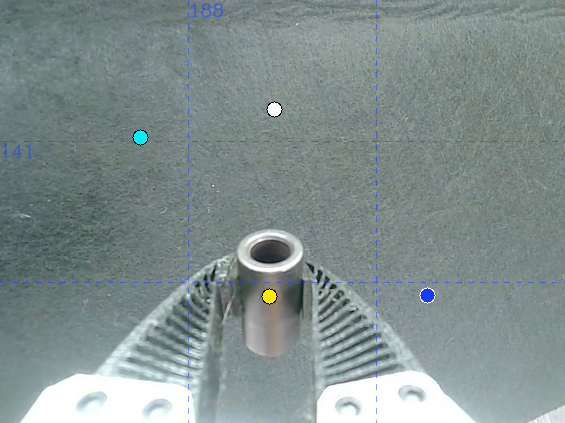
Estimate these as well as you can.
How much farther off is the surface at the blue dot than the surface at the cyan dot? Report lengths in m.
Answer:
0.043 m
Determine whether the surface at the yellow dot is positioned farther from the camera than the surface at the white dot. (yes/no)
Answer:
no
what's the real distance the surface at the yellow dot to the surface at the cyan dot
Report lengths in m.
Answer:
0.147 m
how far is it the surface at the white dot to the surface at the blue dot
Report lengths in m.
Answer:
0.159 m
